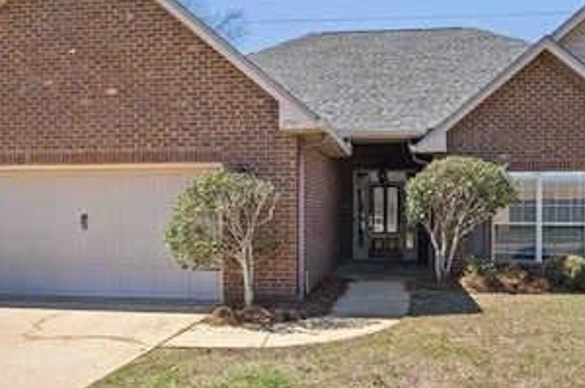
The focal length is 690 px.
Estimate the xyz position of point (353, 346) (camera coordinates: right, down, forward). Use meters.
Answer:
(0.71, 1.75, 7.83)

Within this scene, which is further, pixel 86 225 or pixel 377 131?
pixel 377 131

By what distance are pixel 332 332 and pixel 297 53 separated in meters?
13.8

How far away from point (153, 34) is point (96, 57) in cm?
103

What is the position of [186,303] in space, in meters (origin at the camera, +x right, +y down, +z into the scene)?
(-1.71, 1.77, 11.16)

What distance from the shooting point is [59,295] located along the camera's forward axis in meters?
11.9

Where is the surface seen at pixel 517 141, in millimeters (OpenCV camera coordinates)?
(4545, -1058, 13723)

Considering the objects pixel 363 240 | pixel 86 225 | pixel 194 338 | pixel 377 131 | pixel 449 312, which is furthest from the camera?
pixel 363 240

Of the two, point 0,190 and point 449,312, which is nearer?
point 449,312

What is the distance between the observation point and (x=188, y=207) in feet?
32.6

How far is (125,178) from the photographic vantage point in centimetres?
1169

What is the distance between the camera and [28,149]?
11647 millimetres

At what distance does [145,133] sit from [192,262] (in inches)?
96.5

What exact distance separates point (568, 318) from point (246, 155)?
533 centimetres

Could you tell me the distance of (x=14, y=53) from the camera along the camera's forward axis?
11.7 meters

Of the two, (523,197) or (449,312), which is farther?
(523,197)

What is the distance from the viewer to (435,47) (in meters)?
20.2

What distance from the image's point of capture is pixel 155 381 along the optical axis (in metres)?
6.44

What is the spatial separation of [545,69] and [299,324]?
26.0 ft

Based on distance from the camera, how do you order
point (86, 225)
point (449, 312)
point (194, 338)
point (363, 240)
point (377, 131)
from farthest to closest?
point (363, 240)
point (377, 131)
point (86, 225)
point (449, 312)
point (194, 338)

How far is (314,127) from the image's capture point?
34.6ft

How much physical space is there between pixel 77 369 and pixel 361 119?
9963mm

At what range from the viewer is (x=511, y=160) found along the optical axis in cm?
1372
